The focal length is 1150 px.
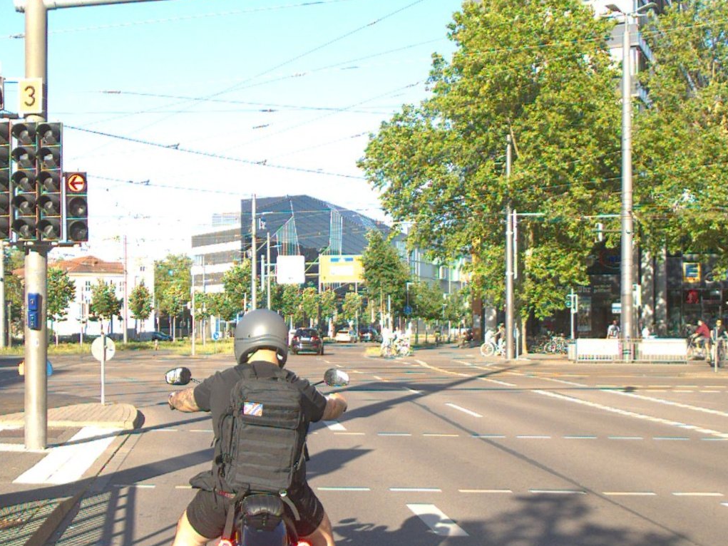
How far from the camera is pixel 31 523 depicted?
8050 millimetres

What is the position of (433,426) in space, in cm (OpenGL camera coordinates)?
(110, -233, -1840)

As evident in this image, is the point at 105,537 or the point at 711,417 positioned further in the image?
the point at 711,417

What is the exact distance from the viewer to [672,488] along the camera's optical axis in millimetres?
11775

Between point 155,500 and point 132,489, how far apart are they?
0.78 metres

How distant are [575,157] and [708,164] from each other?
7.52 meters

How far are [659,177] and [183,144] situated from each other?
44.2 m

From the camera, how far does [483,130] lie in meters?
70.6

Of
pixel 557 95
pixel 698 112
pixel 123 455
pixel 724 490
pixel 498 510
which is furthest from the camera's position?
pixel 698 112

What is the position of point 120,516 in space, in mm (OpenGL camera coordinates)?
(-1963, -1883, -9129)

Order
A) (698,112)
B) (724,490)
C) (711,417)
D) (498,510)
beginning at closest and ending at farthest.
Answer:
(498,510) → (724,490) → (711,417) → (698,112)

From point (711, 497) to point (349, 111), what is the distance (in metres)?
14.3

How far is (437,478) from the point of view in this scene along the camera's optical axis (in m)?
11.9

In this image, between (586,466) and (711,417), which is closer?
(586,466)

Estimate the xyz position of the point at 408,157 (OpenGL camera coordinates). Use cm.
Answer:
(245, 619, -6592)

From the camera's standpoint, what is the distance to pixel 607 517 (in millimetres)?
9757

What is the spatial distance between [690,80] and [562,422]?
53939 millimetres

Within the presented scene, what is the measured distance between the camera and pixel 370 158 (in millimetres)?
73336

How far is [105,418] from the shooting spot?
17.1 meters

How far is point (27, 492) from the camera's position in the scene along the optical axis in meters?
9.84

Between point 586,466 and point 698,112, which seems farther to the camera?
point 698,112

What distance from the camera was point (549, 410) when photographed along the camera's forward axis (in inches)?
872

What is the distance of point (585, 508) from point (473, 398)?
14912 millimetres
